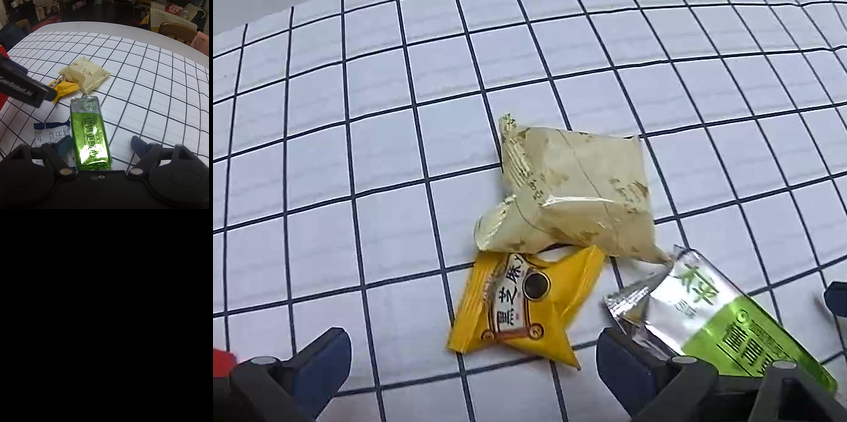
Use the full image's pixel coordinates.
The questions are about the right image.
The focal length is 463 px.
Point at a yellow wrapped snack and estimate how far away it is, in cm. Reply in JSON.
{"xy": [529, 307], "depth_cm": 17.3}
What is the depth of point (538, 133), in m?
0.185
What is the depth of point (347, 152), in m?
0.235
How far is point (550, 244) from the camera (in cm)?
18.4
